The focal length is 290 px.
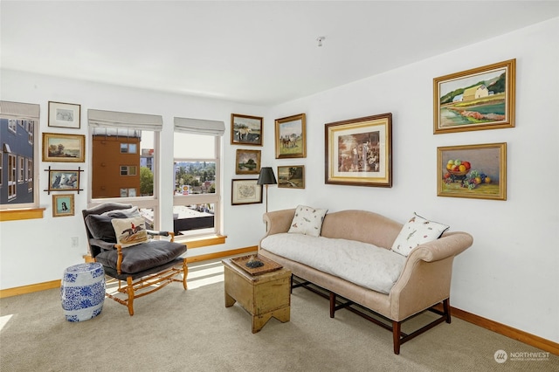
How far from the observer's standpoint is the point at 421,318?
9.27ft

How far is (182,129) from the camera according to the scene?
4.52m

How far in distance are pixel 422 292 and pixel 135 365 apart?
2.29 m

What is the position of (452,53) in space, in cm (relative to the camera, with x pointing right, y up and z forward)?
(173, 132, 289)

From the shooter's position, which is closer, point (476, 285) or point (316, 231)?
point (476, 285)

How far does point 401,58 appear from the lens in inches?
122

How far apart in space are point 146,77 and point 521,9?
3.78 meters

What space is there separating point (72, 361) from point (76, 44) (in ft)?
8.91

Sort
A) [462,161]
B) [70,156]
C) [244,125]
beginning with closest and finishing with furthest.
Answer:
1. [462,161]
2. [70,156]
3. [244,125]

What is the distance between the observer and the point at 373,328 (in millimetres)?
2658

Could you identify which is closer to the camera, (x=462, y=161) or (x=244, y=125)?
(x=462, y=161)

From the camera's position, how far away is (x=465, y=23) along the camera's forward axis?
236 cm

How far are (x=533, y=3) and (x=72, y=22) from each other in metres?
3.48

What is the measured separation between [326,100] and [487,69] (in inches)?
81.9

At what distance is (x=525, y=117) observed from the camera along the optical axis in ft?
8.00

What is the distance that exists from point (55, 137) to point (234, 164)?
2.49 metres

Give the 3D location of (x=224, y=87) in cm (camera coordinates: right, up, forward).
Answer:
(-79, 140, 414)

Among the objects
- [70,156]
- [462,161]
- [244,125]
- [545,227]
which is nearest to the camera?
[545,227]

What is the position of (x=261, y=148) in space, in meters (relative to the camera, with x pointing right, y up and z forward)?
(-0.33, 0.70, 5.37)

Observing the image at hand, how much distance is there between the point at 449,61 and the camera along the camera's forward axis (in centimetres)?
292

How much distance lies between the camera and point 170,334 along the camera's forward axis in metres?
2.56

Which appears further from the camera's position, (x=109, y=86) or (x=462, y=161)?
(x=109, y=86)

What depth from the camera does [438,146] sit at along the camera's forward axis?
9.87 feet
